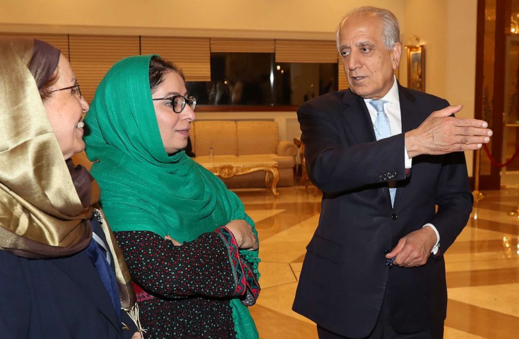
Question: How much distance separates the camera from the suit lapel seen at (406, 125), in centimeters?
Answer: 216 cm.

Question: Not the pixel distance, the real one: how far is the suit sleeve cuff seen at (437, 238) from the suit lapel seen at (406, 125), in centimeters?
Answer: 33 cm.

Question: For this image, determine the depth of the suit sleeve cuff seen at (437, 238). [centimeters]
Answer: 214 cm.

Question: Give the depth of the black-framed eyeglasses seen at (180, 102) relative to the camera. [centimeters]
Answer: 207 cm.

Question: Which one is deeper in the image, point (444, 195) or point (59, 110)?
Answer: Point (444, 195).

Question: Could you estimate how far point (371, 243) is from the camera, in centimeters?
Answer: 213 cm.

